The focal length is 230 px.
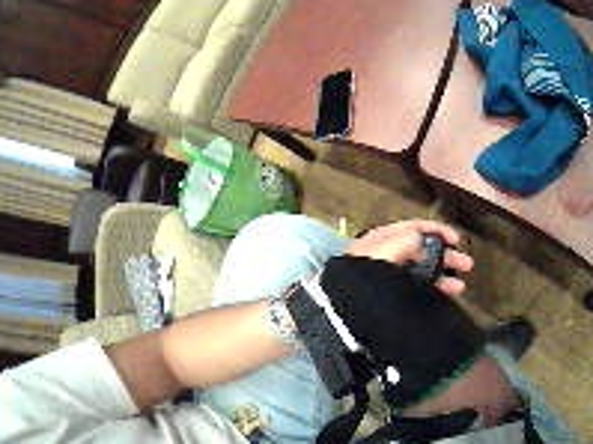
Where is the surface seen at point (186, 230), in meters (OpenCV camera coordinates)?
(-0.338, 0.027, 0.670)

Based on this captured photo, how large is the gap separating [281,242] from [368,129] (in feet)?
0.771

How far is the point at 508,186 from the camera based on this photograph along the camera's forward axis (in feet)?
0.681

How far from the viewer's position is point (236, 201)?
0.643 m

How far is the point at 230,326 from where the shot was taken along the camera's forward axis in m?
0.236

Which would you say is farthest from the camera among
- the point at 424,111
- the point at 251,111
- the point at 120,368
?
the point at 251,111

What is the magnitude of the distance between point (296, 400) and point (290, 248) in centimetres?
21.6

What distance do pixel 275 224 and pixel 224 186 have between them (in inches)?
14.09

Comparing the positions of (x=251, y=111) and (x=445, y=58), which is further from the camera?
(x=251, y=111)

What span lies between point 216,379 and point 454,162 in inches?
16.81

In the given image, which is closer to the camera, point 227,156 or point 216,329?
point 216,329

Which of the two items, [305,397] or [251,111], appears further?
[251,111]

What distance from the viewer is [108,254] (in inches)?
24.46

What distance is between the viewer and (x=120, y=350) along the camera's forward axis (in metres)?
0.231

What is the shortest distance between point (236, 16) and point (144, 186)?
3.094 feet

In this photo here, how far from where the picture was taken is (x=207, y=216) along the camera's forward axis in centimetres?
61.8

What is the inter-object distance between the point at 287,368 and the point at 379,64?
0.523m

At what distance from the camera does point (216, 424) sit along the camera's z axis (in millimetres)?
250

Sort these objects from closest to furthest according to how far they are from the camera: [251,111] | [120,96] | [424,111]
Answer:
[424,111], [251,111], [120,96]

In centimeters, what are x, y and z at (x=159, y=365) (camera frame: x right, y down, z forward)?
(-18.0, 18.7, 24.2)

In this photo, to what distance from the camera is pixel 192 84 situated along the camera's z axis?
0.913 m

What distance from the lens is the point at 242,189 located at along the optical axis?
2.109 ft

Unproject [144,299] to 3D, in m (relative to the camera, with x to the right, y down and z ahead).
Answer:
(-0.425, 0.216, 0.554)
